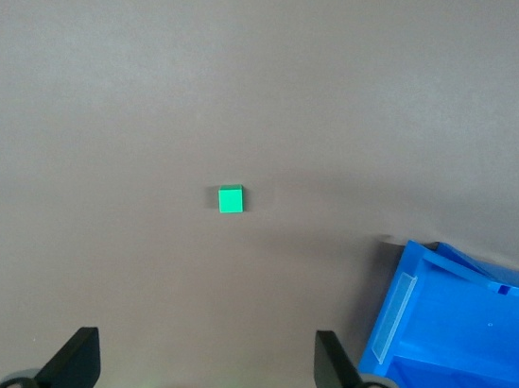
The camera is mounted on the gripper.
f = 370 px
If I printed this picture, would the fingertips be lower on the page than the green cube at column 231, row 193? Yes.
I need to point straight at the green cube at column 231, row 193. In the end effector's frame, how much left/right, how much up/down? Shift 0.01 m to the right and 0.06 m up.
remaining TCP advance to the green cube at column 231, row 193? It's 0.41 m.
